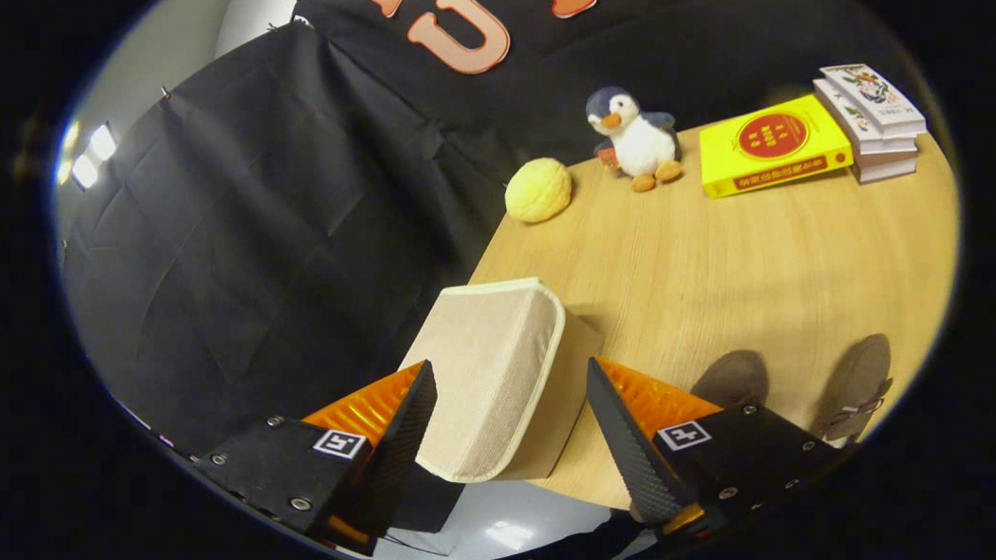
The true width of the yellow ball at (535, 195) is 146 mm.
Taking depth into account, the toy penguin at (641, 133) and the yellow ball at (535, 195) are 271 mm apart.
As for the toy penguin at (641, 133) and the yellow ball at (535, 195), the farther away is the yellow ball.
